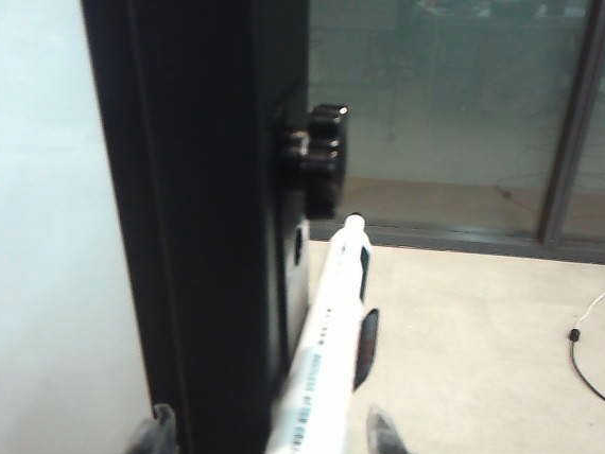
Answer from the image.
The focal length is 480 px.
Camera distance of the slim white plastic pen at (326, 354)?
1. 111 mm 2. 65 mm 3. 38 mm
1
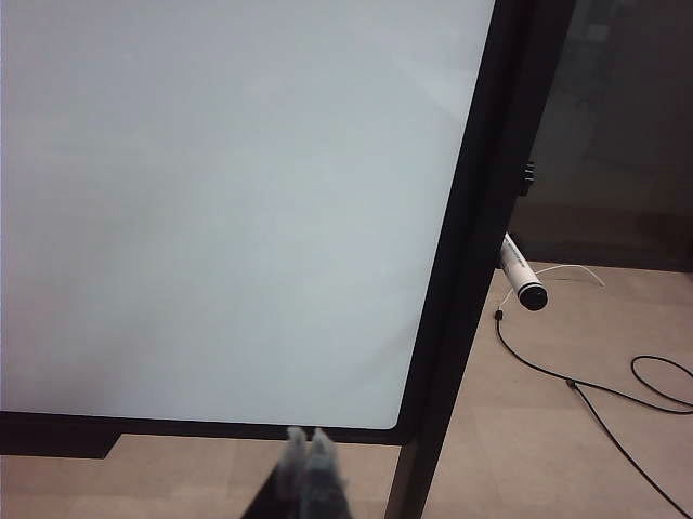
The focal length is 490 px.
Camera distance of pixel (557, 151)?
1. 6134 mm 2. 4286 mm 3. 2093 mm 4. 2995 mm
3
